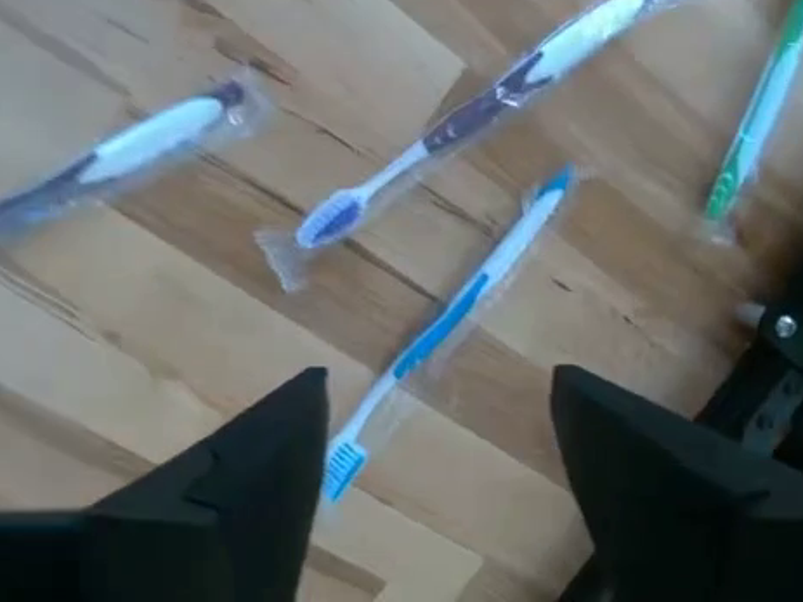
Ignoring sideways offset, the blue toothbrush at [446, 327] is ahead of the fingertips along the gripper's pointing direction by 5 inches.
